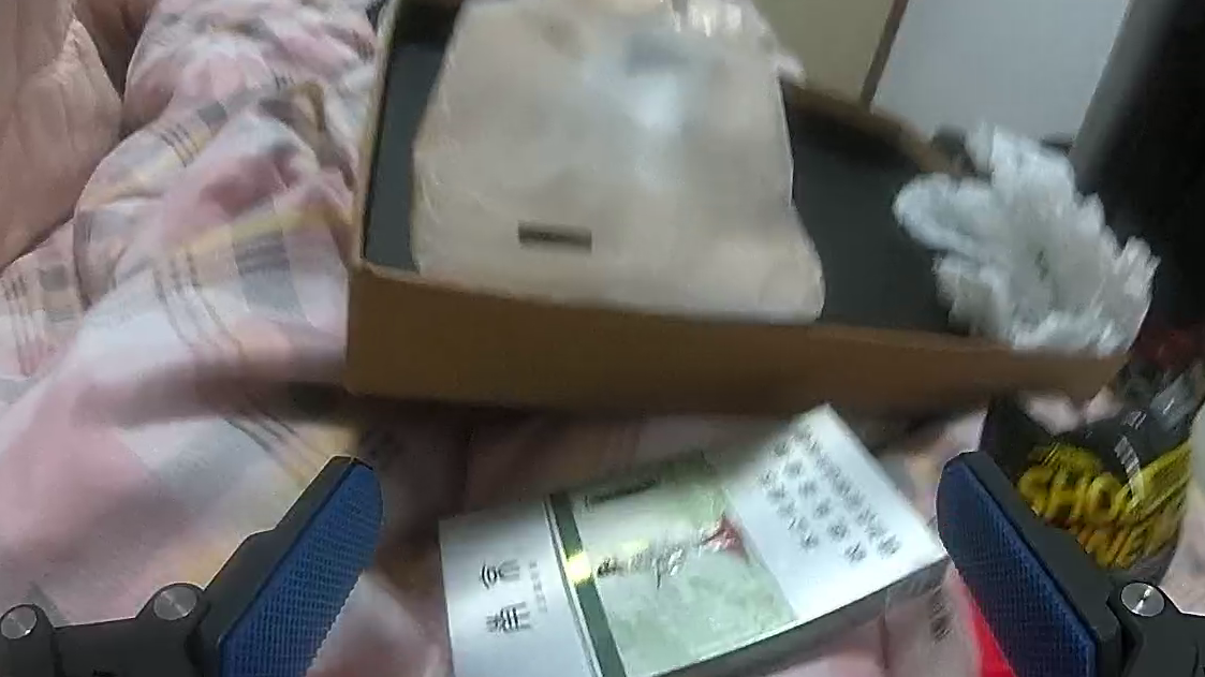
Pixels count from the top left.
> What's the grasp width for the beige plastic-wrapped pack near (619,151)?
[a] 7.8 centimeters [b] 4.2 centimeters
[a]
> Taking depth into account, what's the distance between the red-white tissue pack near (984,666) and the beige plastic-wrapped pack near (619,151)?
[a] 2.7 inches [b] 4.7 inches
[b]
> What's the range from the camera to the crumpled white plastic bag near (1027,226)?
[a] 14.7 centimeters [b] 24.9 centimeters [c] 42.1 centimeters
[b]
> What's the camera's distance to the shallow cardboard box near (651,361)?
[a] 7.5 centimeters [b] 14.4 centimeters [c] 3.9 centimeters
[b]
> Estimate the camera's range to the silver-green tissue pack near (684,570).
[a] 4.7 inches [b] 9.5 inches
[a]
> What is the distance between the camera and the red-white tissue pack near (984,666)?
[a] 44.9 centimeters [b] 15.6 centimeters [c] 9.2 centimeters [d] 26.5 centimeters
[c]
